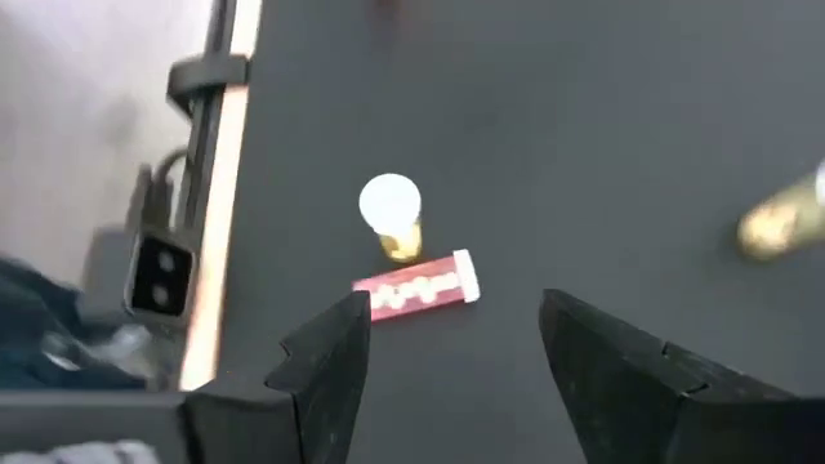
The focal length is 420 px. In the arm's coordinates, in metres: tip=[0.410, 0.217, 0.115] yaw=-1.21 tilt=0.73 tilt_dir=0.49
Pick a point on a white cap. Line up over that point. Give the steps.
White cap: at (391, 197)
Spot straight below the gripper: (460, 350)
Offset right in the picture ≈ -0.028 m
Offset up in the picture ≈ 0.060 m
Picture right, in the arm's axes = (cos(yaw), sin(yaw)) = (cos(-1.21), sin(-1.21)) = (0.353, -0.936)
Picture up, in the arm's axes = (-sin(yaw), cos(yaw)) = (0.936, 0.353)
Move = offset right × picture right + offset up × picture up = -0.028 × (0.353, -0.936) + 0.060 × (0.936, 0.353) = (0.046, 0.047) m
New position = tip + move = (0.410, 0.217) + (0.046, 0.047) = (0.456, 0.264) m
Distance to move = √(0.046² + 0.047²) = 0.066 m
Lined up before the move (within 0.02 m)? 0.066 ≥ 0.02, so no
